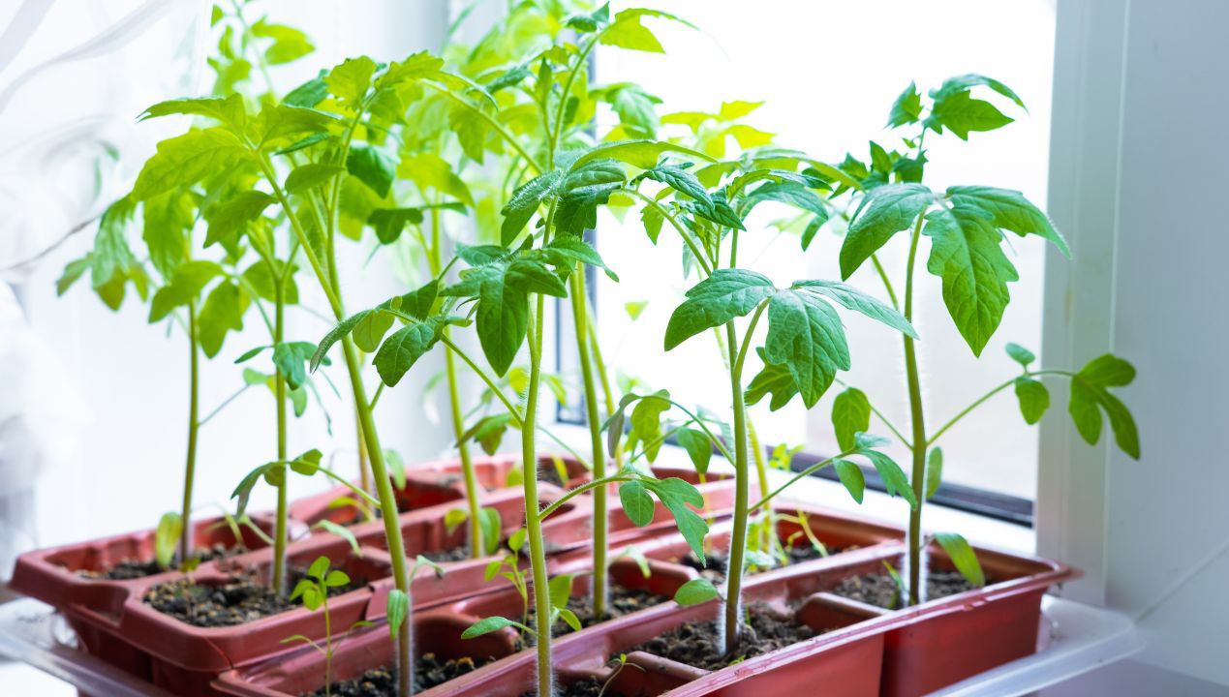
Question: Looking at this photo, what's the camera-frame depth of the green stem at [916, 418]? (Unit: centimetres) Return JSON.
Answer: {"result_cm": 68.4}

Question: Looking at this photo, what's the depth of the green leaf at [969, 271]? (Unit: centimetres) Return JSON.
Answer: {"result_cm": 55.4}

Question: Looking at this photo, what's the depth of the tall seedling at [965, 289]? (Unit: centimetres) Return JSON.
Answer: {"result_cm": 55.3}

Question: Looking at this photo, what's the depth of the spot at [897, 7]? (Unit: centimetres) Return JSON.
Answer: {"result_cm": 85.6}

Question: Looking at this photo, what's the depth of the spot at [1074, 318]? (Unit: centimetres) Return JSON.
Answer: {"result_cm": 74.9}

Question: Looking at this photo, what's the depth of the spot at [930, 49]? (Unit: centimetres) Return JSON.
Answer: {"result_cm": 84.7}

